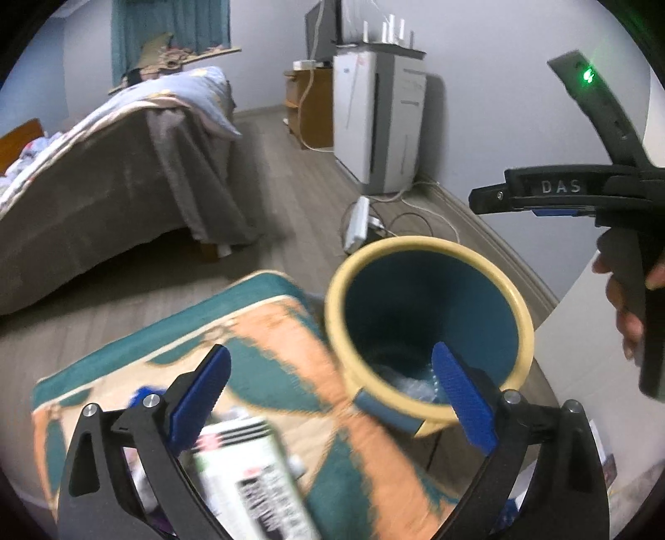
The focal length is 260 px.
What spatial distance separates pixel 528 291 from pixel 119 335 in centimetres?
117.2

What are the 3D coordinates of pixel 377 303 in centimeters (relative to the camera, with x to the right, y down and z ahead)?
(7.0, 4.5, 40.3)

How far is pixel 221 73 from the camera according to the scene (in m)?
1.119

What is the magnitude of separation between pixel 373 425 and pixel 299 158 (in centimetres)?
133.5

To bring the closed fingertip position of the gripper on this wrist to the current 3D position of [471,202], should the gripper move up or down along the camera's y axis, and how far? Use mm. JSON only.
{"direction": "up", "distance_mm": 87}

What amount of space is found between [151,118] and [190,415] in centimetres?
65.0

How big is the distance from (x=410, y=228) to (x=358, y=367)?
69.3 cm

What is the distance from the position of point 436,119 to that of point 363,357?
2.881 ft

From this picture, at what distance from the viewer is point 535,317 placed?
55.6 cm

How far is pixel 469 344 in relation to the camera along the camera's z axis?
369 millimetres

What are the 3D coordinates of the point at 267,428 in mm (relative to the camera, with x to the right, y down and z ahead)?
(-56, 130, 184)

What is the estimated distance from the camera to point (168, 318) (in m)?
0.278

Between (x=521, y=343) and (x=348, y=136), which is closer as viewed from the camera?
(x=521, y=343)

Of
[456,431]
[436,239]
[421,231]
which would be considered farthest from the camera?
[421,231]

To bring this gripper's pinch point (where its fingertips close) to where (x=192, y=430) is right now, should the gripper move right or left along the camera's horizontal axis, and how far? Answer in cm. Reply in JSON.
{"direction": "left", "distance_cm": 4.8}

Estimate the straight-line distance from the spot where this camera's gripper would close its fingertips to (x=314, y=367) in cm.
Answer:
13.3

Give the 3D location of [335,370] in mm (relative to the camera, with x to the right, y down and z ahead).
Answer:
(2, 97, 249)

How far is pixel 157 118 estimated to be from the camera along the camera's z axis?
0.406 meters

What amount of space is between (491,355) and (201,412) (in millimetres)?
366

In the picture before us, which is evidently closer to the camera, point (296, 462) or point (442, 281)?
point (296, 462)

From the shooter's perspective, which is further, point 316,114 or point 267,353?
point 316,114

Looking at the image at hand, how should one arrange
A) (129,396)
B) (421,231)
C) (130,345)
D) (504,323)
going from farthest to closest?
(421,231) > (504,323) > (130,345) > (129,396)

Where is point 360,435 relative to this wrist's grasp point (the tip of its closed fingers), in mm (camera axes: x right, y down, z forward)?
(25, 110, 66)

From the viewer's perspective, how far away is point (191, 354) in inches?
9.95

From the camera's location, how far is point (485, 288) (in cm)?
32.7

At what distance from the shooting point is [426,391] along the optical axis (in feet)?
1.325

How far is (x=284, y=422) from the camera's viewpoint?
0.208 m
